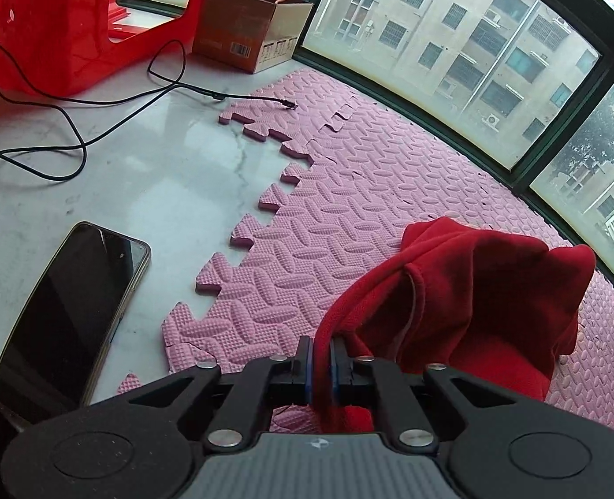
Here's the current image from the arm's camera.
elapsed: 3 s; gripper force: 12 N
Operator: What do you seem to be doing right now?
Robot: Handling a piece of cloth
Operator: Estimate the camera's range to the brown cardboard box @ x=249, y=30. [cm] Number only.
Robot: 46.5
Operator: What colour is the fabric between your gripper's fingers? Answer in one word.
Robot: Red
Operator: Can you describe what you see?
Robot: My black gripper is at a piece of fabric on a textured foam mat by a window, with a phone, a cable and a cardboard box nearby.
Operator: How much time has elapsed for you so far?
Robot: 3 seconds
